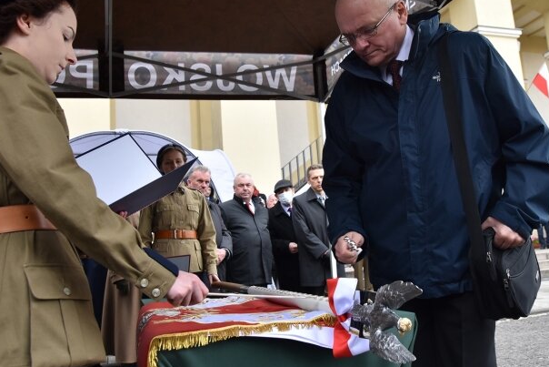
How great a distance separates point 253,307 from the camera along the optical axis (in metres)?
2.01

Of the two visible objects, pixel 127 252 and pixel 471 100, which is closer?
pixel 127 252

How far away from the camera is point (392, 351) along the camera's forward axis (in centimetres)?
141

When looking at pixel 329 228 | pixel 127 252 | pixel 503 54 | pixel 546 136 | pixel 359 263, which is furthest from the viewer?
pixel 503 54

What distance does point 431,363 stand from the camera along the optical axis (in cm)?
205

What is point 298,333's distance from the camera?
1.52 metres

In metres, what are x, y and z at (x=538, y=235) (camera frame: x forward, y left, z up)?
(14.84, -6.71, -1.32)

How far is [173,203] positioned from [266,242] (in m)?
1.73

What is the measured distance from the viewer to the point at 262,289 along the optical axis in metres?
2.62

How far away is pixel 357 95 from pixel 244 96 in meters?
3.19

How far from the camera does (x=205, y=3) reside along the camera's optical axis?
438 centimetres

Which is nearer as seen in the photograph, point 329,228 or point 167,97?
point 329,228

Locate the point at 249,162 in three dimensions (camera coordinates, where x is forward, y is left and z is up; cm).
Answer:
(1414, 59, 50)

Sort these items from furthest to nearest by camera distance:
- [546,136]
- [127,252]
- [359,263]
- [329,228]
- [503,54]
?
[503,54]
[359,263]
[329,228]
[546,136]
[127,252]

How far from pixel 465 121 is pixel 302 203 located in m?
4.59

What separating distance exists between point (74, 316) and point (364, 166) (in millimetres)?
1266

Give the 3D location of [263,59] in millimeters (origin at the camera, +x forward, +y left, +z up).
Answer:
(5150, 98, 1075)

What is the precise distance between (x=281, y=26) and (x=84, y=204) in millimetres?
3706

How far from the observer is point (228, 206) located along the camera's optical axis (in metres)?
6.57

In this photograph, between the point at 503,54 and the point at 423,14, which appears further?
the point at 503,54

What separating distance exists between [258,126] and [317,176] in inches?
307

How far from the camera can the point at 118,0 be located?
4.33m

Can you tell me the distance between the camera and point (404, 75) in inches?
82.0
